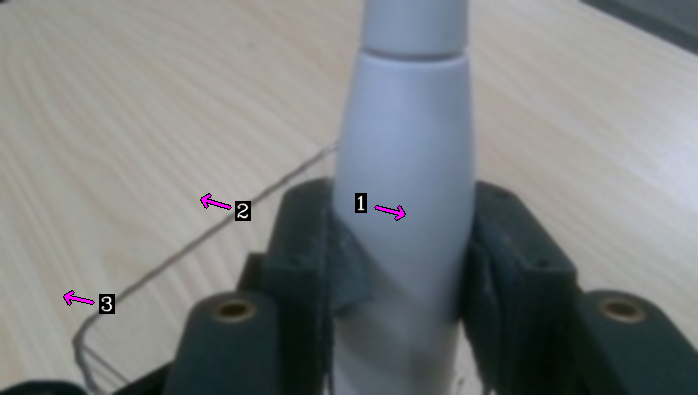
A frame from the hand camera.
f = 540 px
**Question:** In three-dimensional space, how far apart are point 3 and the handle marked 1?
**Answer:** Approximately 22.7 cm.

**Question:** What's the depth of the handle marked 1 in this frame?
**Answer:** Approximately 8.5 cm.

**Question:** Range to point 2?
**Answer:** Approximately 28.9 cm.

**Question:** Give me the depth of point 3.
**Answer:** Approximately 25.5 cm.

